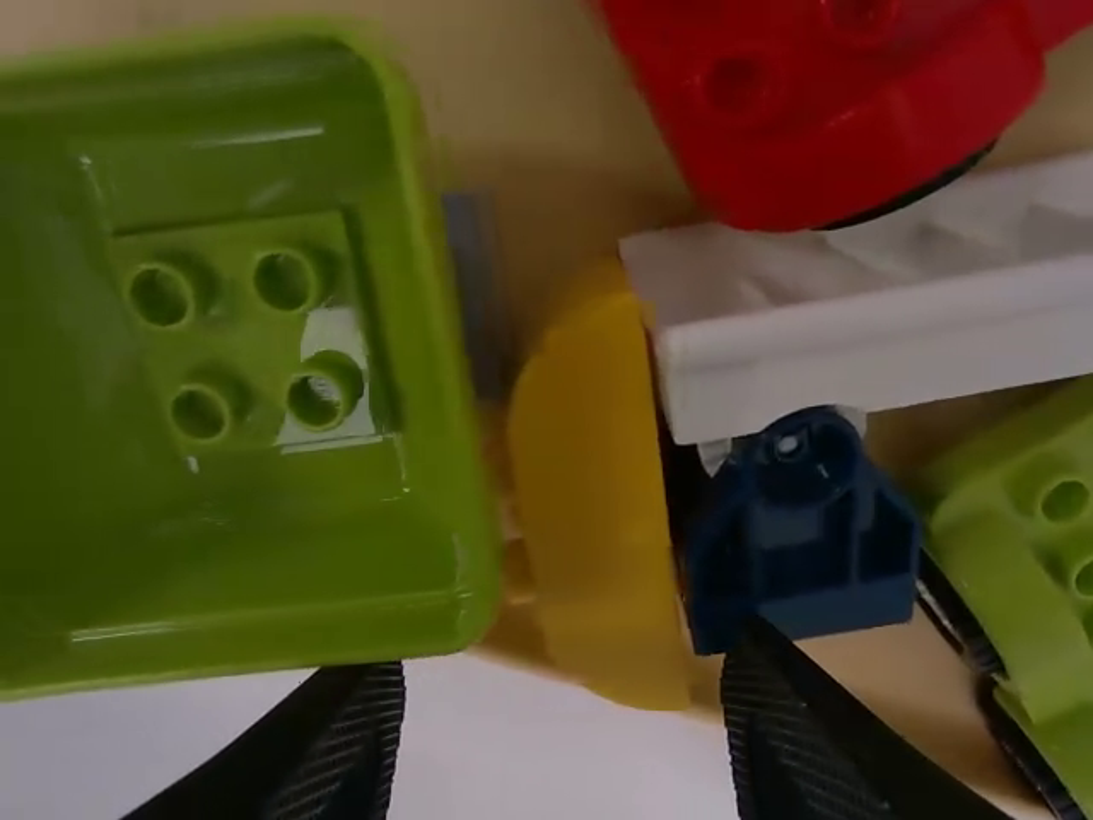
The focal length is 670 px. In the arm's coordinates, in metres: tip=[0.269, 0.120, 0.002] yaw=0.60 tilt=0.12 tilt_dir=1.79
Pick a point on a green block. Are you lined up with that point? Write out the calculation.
Green block: pixel (291, 291)
Spot straight below the gripper: (563, 645)
Error right in the picture ≈ -0.037 m
Error up in the picture ≈ 0.050 m
Picture right, in the arm's axes = (cos(yaw), sin(yaw)) = (cos(0.60), sin(0.60)) = (0.825, 0.565)
Picture up, in the arm's axes = (-sin(yaw), cos(yaw)) = (-0.565, 0.825)
Move = error right × picture right + error up × picture up = -0.037 × (0.825, 0.565) + 0.050 × (-0.565, 0.825) = (-0.059, 0.020) m
Goal = tip + move = (0.269, 0.120) + (-0.059, 0.020) = (0.210, 0.140) m
Length of the move = √((-0.059)² + 0.020²) = 0.062 m
Lined up (within 0.02 m)? 0.062 ≥ 0.02, so no
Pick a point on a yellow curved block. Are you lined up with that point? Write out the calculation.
Yellow curved block: pixel (583, 417)
Spot straight below the gripper: (563, 645)
Error right in the picture ≈ 0.002 m
Error up in the picture ≈ 0.035 m
Picture right, in the arm's axes = (cos(yaw), sin(yaw)) = (cos(0.60), sin(0.60)) = (0.825, 0.565)
Picture up, in the arm's axes = (-sin(yaw), cos(yaw)) = (-0.565, 0.825)
Move = error right × picture right + error up × picture up = 0.002 × (0.825, 0.565) + 0.035 × (-0.565, 0.825) = (-0.018, 0.030) m
Goal = tip + move = (0.269, 0.120) + (-0.018, 0.030) = (0.251, 0.150) m
Length of the move = √((-0.018)² + 0.030²) = 0.035 m
Lined up (within 0.02 m)? 0.035 ≥ 0.02, so no
